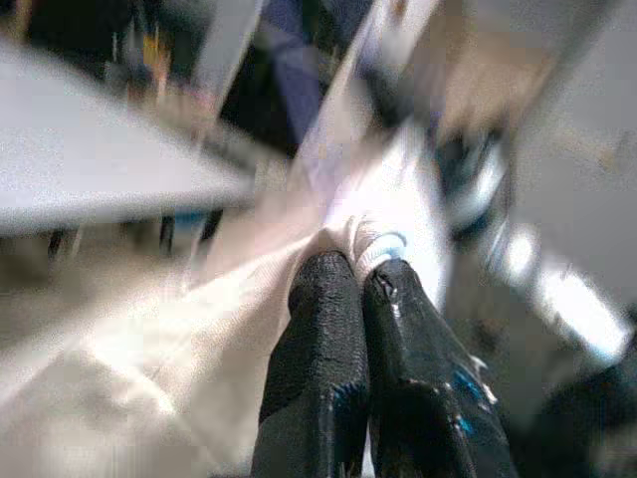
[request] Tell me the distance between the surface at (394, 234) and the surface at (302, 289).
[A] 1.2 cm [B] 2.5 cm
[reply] B
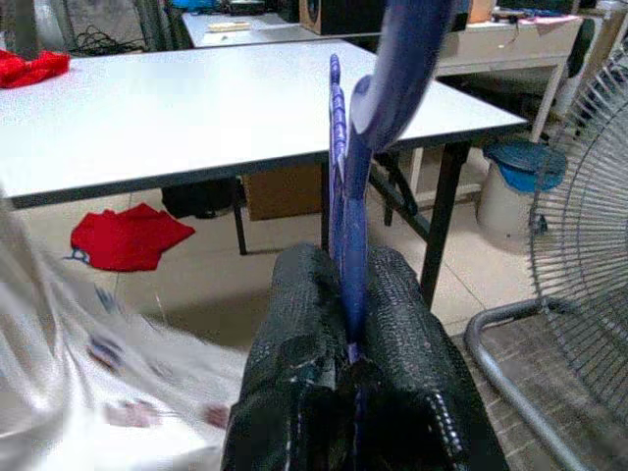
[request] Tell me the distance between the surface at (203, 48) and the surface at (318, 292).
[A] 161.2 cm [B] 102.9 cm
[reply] B
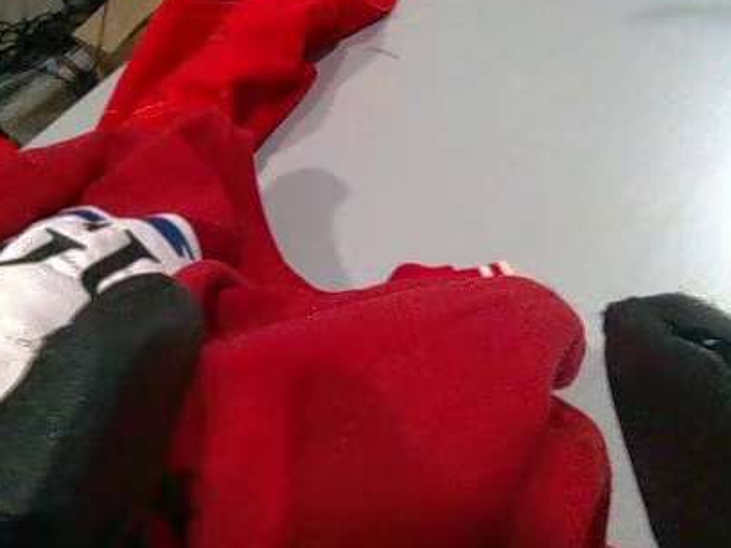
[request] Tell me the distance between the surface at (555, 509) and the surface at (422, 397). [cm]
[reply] 2.1 cm
